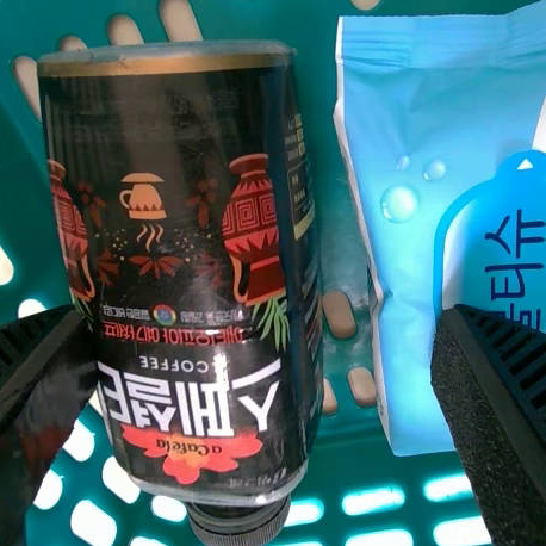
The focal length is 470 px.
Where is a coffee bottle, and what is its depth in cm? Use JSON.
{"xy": [188, 274], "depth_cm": 10.2}
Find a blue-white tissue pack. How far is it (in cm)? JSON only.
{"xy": [488, 227], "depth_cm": 10.9}
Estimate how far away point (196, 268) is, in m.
0.102
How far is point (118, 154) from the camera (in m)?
0.094
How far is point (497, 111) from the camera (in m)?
0.103
